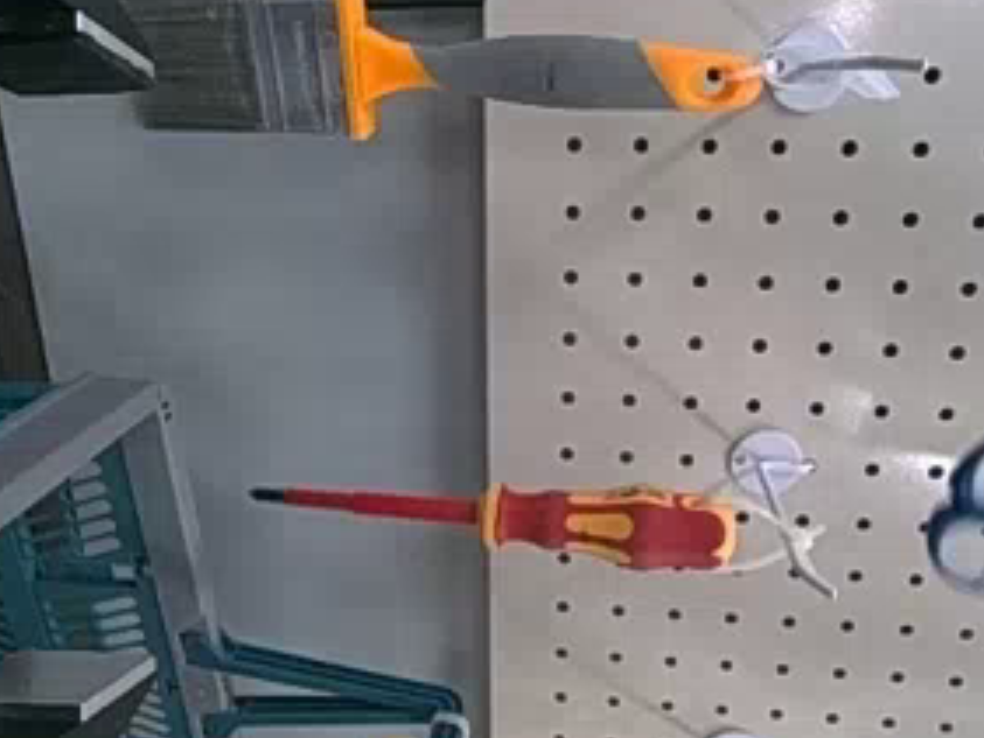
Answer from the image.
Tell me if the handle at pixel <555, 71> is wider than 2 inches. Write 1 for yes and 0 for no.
0

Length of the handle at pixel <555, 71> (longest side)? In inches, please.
about 4.4 inches

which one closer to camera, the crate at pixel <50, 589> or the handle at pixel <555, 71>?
the handle

